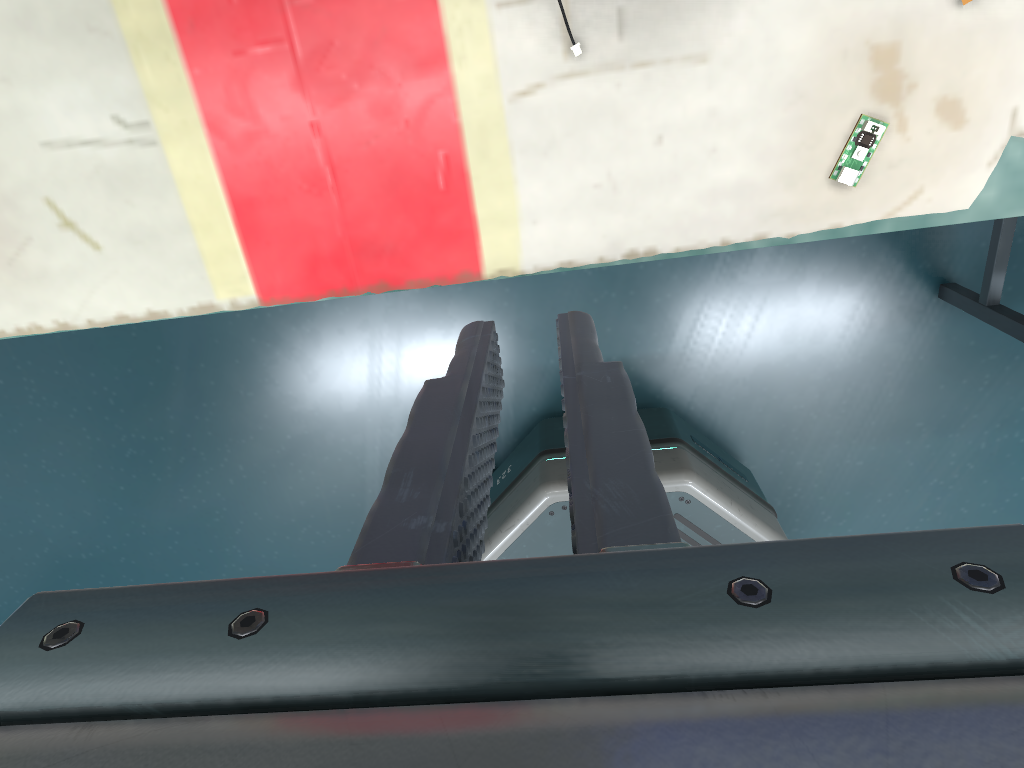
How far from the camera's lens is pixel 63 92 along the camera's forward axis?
0.946 ft

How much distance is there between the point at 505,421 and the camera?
1212 mm

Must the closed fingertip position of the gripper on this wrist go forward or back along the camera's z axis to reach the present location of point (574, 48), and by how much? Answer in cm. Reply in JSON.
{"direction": "forward", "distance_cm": 6.2}

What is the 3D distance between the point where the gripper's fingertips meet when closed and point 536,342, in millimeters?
933

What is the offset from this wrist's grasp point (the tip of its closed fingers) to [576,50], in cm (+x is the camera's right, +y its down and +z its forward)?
(2.2, -13.4, 6.2)

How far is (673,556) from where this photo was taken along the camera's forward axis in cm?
7.6

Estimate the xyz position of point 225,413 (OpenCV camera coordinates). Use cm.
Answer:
(-56.8, 5.8, 122.9)

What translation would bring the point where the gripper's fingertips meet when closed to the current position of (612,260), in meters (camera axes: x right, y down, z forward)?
(0.045, -0.051, 0.104)

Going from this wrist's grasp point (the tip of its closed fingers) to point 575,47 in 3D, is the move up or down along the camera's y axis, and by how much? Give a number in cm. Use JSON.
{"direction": "up", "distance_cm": 13.5}

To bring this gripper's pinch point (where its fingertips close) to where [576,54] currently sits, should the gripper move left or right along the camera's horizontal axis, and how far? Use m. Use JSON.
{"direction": "right", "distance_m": 0.022}

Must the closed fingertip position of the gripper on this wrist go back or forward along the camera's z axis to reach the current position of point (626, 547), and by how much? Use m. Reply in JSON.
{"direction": "back", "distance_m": 0.116}

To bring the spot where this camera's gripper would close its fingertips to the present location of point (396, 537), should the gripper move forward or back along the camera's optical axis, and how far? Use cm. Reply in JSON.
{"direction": "back", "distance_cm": 10.5}

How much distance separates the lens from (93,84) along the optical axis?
0.940 ft

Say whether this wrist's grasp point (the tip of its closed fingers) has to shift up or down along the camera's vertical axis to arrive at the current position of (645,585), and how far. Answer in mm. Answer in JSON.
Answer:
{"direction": "down", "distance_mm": 35}

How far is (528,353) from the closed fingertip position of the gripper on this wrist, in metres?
0.941

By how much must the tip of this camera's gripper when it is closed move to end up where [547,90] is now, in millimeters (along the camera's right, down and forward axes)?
(10, -121, 72)

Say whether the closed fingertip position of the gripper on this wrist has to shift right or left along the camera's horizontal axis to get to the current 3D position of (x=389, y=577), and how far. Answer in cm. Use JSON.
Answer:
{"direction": "left", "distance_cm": 2.1}
